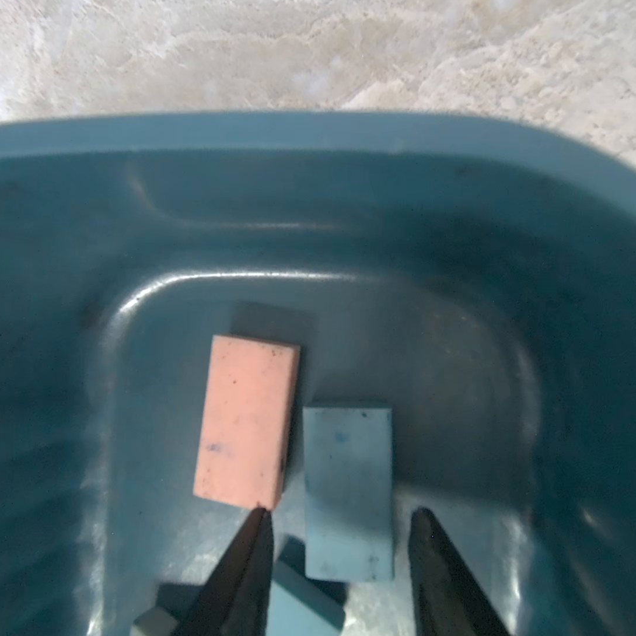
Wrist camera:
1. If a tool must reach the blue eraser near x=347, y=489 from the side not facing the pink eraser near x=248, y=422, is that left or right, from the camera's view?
Right.
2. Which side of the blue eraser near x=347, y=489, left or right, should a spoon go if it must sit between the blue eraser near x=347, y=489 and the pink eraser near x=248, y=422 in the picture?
Left.
